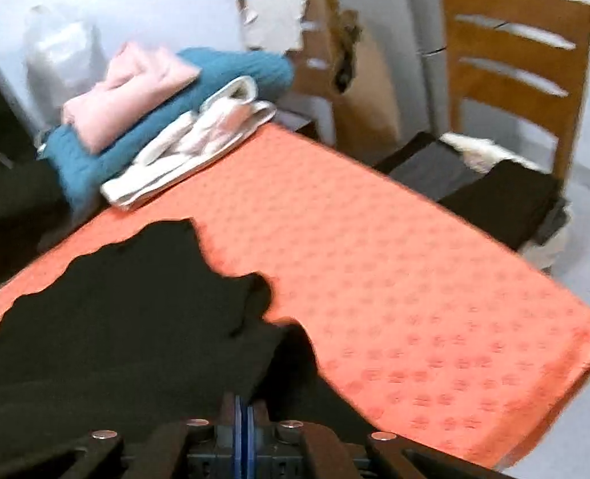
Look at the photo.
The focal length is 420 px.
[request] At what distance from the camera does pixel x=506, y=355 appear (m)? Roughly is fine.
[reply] 0.29
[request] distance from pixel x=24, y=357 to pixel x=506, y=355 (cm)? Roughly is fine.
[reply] 50
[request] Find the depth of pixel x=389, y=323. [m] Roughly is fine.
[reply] 0.35
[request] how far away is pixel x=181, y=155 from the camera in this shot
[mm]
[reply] 619
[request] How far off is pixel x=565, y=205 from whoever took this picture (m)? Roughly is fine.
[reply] 0.77
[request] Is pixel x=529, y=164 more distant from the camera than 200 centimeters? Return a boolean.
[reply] false
